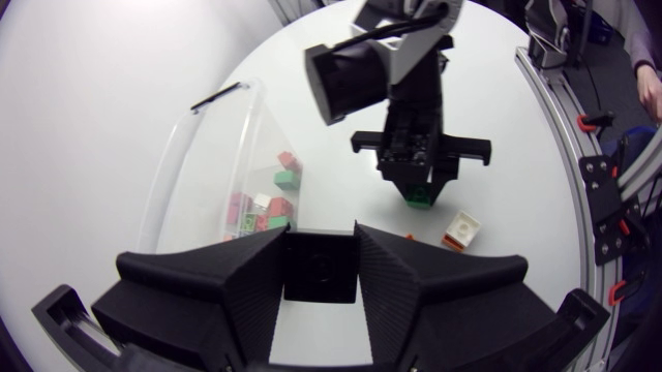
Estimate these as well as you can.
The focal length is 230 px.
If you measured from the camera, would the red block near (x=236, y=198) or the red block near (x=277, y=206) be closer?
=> red block near (x=236, y=198)
